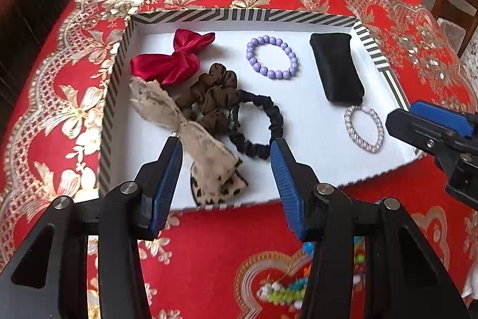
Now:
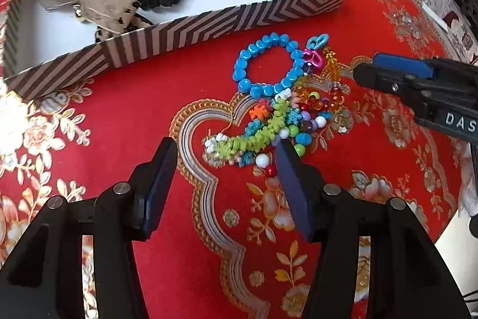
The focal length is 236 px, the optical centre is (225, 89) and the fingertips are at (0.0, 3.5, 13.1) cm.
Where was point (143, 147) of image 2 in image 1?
[213, 278]
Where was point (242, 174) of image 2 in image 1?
[280, 309]
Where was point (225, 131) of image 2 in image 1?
[280, 280]
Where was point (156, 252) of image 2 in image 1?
out of view
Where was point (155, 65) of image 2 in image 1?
[241, 214]
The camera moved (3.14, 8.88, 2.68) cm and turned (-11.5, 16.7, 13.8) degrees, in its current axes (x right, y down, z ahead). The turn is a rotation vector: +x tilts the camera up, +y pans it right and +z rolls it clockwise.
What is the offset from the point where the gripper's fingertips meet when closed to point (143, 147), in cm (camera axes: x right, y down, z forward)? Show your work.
In image 1: (213, 278)
Lens distortion: too large to triangulate
Estimated depth ≈ 14.6 cm
Right of the camera ≈ -5.4 cm
Down from the camera ≈ 3.9 cm
Offset = (right, down, depth) − fingertips = (-5.4, 3.9, 14.6) − (0.0, 3.5, 13.1) = (-5.4, 0.4, 1.5) cm
Between the fingers? no
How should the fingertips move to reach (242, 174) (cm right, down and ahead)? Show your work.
In image 1: (280, 309)
Lens distortion: too large to triangulate
Estimated depth ≈ 15.2 cm
Right of the camera ≈ 1.2 cm
Down from the camera ≈ 5.8 cm
Offset = (right, down, depth) − fingertips = (1.2, 5.8, 15.2) − (0.0, 3.5, 13.1) = (1.2, 2.3, 2.1) cm
Between the fingers? no
